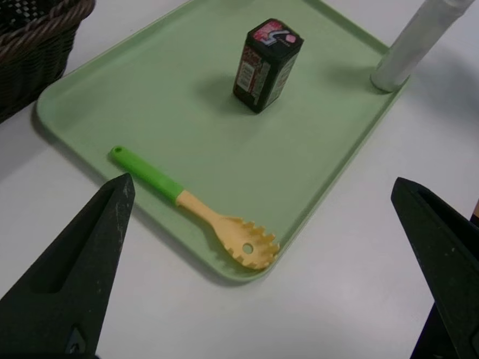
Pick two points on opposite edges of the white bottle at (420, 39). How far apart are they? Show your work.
Physical size: about 3.5 cm
Opposite edges: (405, 26), (430, 48)
Apparent size = sqrt((430 - 405)^2 + (48 - 26)^2) = 33 px
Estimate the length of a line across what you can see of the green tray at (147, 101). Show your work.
Physical size: about 27.0 cm
Opposite edges: (133, 35), (339, 173)
Apparent size = sqrt((339 - 133)^2 + (173 - 35)^2) = 248 px
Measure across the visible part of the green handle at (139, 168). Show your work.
Physical size: about 7.4 cm
Opposite edges: (112, 150), (179, 195)
Apparent size = sqrt((179 - 112)^2 + (195 - 150)^2) = 81 px
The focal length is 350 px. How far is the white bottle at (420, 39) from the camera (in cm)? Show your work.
Distance = focal length * physical size / apparent size = 350 * 3.5 / 33 = 37.1 cm
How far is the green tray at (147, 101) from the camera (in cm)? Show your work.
Distance = focal length * physical size / apparent size = 350 * 27.0 / 248 = 38.1 cm
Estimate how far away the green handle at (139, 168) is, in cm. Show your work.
Distance = focal length * physical size / apparent size = 350 * 7.4 / 81 = 32.0 cm
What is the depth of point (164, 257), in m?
0.295
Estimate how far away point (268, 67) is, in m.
0.321
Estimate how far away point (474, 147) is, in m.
0.423
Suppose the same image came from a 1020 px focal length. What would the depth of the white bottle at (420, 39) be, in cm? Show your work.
Distance = focal length * physical size / apparent size = 1020 * 3.5 / 33 = 108.2 cm
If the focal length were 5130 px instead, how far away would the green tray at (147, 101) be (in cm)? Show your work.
Distance = focal length * physical size / apparent size = 5130 * 27.0 / 248 = 558.5 cm
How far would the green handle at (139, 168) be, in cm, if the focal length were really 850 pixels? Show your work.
Distance = focal length * physical size / apparent size = 850 * 7.4 / 81 = 77.7 cm
